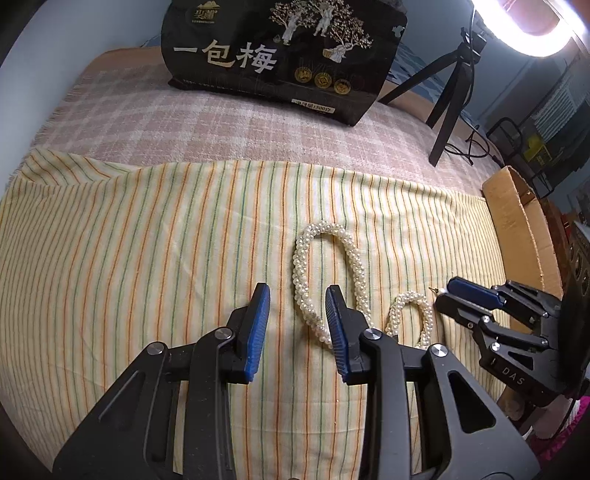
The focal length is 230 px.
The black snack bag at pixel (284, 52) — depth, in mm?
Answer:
164
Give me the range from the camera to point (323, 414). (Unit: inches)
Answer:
4.2
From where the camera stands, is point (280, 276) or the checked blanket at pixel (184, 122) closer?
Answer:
point (280, 276)
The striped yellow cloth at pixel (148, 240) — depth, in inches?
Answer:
4.8
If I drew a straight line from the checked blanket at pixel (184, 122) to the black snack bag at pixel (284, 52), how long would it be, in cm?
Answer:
11.4
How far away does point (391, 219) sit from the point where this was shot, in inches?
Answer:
7.2
